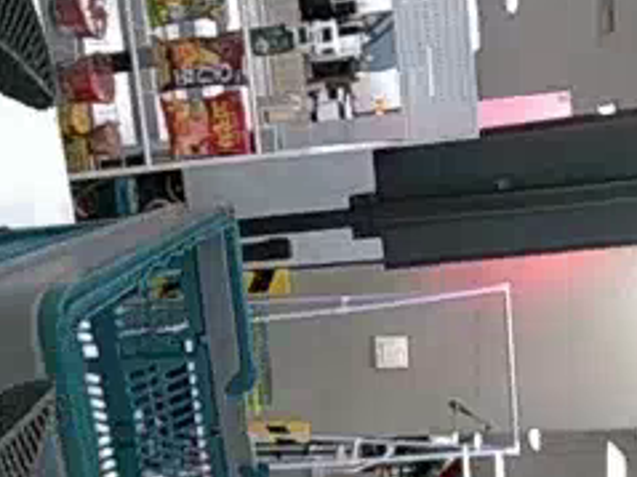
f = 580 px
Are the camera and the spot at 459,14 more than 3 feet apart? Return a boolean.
True
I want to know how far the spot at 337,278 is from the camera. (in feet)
~7.6 feet.
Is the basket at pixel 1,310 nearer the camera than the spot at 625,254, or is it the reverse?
The basket at pixel 1,310.
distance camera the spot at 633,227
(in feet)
~4.9 feet.
